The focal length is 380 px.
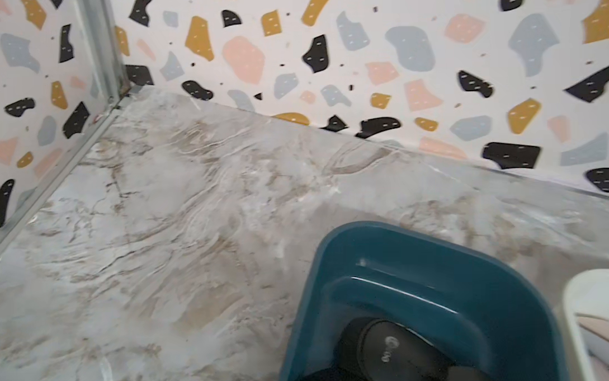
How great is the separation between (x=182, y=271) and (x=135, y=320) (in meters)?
0.059

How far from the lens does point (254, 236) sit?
1.237 feet

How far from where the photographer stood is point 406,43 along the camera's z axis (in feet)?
1.427

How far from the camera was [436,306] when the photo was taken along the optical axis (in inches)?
14.01

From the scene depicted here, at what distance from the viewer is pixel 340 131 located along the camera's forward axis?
515mm

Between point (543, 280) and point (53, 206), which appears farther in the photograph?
point (543, 280)

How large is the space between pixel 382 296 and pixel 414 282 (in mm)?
28

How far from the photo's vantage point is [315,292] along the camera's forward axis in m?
0.311

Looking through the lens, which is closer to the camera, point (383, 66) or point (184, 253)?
point (184, 253)

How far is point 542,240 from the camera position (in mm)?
432

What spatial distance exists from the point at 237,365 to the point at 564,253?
13.01 inches

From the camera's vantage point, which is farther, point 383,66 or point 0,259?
point 383,66

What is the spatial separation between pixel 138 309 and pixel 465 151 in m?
0.411

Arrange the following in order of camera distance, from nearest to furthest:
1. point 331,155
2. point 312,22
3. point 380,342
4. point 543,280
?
point 380,342 < point 543,280 < point 312,22 < point 331,155

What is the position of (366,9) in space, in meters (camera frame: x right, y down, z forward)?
(0.058, -0.173, 0.418)

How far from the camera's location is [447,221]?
431 millimetres

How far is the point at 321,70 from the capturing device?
466 millimetres

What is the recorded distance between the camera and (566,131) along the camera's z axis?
0.472 meters

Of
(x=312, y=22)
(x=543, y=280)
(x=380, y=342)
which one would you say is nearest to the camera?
(x=380, y=342)

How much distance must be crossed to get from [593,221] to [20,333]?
55.8 centimetres

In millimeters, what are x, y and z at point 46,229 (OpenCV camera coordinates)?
(-265, 38, 337)

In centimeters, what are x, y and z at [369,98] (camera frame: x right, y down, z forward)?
(7.0, -10.2, 48.1)

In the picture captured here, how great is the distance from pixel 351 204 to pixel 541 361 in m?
0.196
